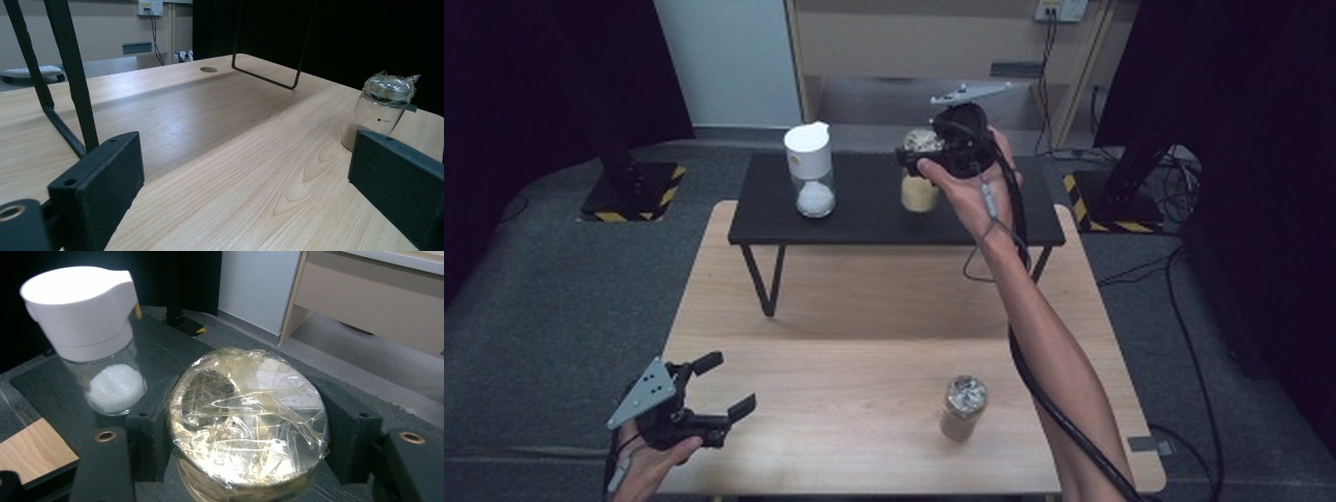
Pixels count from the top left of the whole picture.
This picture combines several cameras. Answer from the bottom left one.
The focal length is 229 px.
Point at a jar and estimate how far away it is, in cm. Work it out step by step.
Position in the image: (249, 418)
Opposite edges: (169, 424), (328, 424)
Apparent size = 328 - 169 = 159 px
Actual size ≈ 5.6 cm
Distance = focal length × actual size / apparent size = 229 × 5.6 / 159 = 8.1 cm
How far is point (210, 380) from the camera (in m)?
0.090
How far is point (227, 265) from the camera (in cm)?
166.9
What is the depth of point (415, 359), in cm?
173.0
